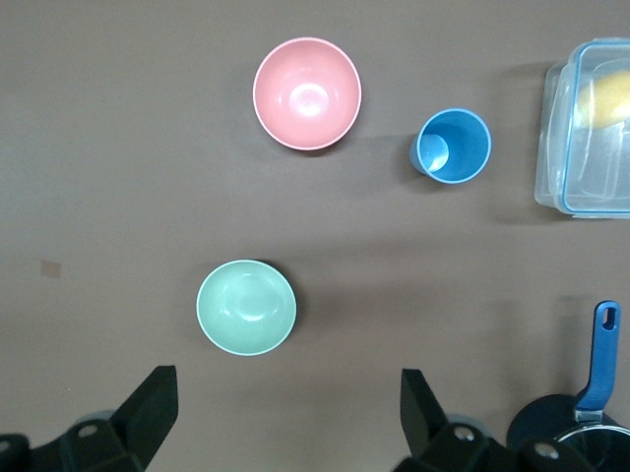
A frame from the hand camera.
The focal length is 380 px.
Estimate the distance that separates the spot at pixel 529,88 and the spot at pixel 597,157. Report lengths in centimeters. 12.8
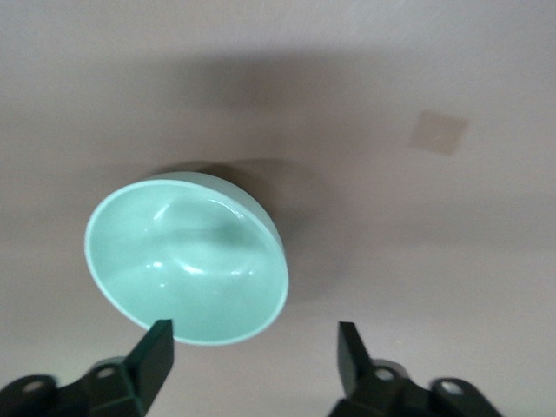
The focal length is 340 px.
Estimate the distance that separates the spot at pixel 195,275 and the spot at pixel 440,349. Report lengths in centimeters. 22.1
